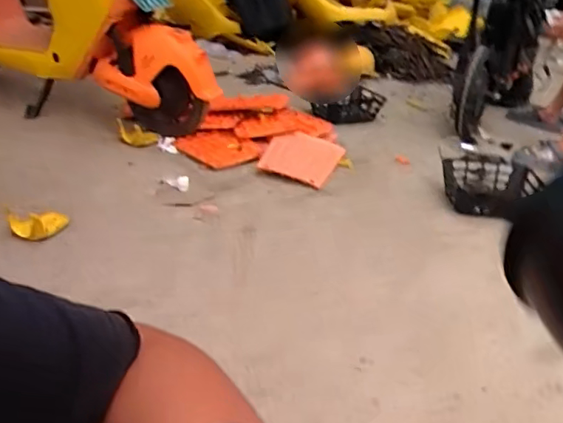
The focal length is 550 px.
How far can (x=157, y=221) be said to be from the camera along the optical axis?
4.922 ft

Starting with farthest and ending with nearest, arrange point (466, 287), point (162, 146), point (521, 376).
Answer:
1. point (162, 146)
2. point (466, 287)
3. point (521, 376)

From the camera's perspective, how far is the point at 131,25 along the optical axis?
5.583ft

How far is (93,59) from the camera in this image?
187.3 cm

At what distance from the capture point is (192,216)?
5.037 ft

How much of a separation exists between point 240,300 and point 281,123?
97.7cm

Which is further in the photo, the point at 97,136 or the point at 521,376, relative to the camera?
the point at 97,136

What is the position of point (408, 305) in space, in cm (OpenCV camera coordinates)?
(31.2, 23.1, 134.5)

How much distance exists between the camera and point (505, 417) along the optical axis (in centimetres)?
104.7

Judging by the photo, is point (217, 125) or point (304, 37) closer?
point (217, 125)

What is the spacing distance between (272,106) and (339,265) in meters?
0.880

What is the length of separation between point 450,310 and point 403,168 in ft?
2.577

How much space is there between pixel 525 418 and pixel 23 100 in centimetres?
193.9

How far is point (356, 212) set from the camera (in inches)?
68.52

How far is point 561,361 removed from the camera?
1.183 meters

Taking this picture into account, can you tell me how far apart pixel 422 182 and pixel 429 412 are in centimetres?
103.5

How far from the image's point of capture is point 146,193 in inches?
65.09

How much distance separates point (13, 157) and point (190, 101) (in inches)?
23.75

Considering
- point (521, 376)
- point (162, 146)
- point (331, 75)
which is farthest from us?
point (331, 75)

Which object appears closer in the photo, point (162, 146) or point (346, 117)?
point (162, 146)

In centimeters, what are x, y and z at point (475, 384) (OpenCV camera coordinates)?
(39.6, 35.3, 111.2)

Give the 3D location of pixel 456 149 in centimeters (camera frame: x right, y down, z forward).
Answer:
(70.1, -24.6, 217.7)

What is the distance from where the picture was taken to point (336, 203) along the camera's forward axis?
175.3cm
